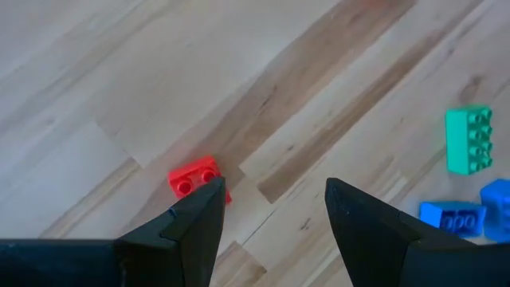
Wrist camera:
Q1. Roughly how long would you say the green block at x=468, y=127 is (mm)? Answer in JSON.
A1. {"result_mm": 65}

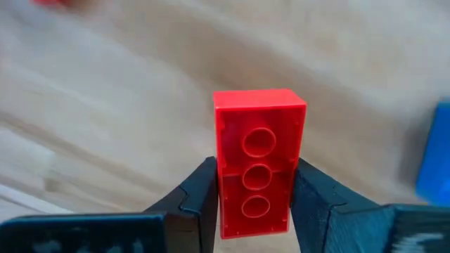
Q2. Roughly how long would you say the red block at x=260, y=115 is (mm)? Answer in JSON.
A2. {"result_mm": 63}

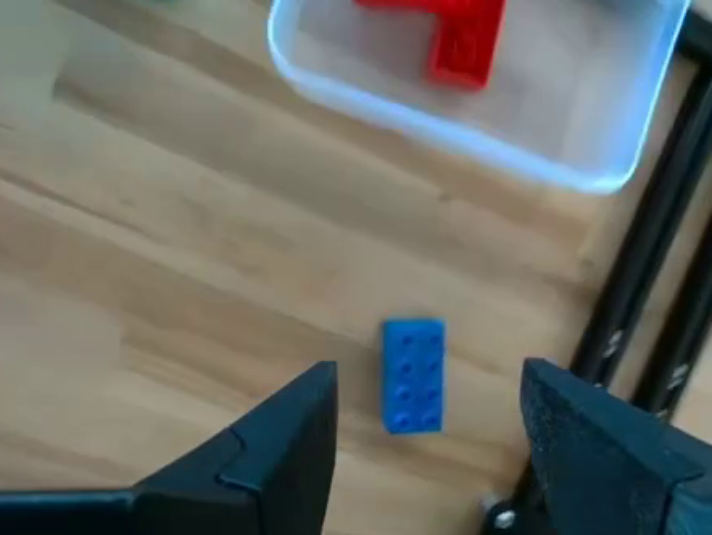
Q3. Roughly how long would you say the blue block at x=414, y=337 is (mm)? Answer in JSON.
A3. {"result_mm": 66}

